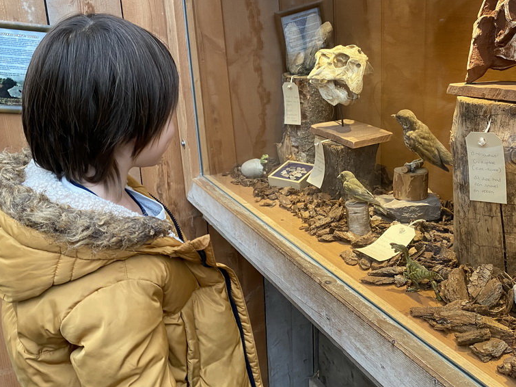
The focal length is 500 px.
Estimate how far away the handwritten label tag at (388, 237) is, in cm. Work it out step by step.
Edge pixels: (368, 256), (412, 227)
Physical size: about 12.6 cm
Size in pixels = sqrt((412 - 368)^2 + (256 - 227)^2) = 53 px
Distance = focal length * physical size / size in pixels = 500 * 12.6 / 53 = 118.9 cm
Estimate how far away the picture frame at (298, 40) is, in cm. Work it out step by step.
Edge pixels: (298, 6), (298, 73)
Physical size: about 22.1 cm
Size in pixels = 73 - 6 = 67 px
Distance = focal length * physical size / size in pixels = 500 * 22.1 / 67 = 164.9 cm
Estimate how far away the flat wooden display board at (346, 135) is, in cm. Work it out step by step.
Edge pixels: (315, 124), (382, 143)
Physical size: about 21.3 cm
Size in pixels = sqrt((382 - 315)^2 + (143 - 124)^2) = 70 px
Distance = focal length * physical size / size in pixels = 500 * 21.3 / 70 = 152.1 cm
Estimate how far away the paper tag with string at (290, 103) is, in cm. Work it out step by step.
Edge pixels: (290, 81), (292, 125)
Physical size: about 15.1 cm
Size in pixels = sqrt((292 - 290)^2 + (125 - 81)^2) = 44 px
Distance = focal length * physical size / size in pixels = 500 * 15.1 / 44 = 171.6 cm
